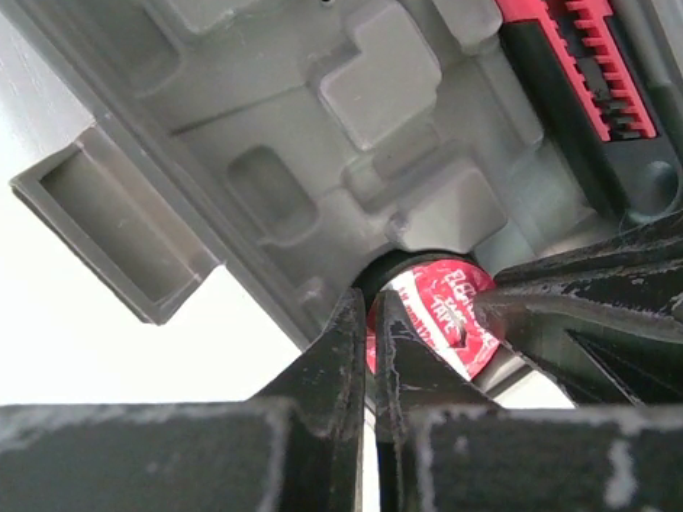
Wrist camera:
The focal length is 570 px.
What's the camera depth reading for the grey tool case @ [274, 74]?
(A) 7.3 centimeters
(B) 13.1 centimeters
=> (B) 13.1 centimeters
Give the depth of the round red disc @ [445, 318] relative to the camera.
(A) 5.4 centimeters
(B) 8.9 centimeters
(C) 14.7 centimeters
=> (C) 14.7 centimeters
The spot at [142, 212] is how far from the camera?
(A) 80.7 centimeters
(B) 43.0 centimeters
(C) 22.9 centimeters
(D) 12.2 centimeters
=> (D) 12.2 centimeters
In three-dimensional space, how far apart are the grey tool case @ [274, 74] and the round red disc @ [445, 318]?
(A) 7.4 centimeters
(B) 3.4 centimeters
=> (A) 7.4 centimeters
how far is the spot at [599, 206] from the spot at [399, 412] in real life
(A) 11.5 centimeters
(B) 6.2 centimeters
=> (A) 11.5 centimeters
what is distance of the spot at [206, 137] to the camera
(A) 5.8 centimeters
(B) 3.9 centimeters
(C) 13.2 centimeters
(D) 8.7 centimeters
=> (C) 13.2 centimeters
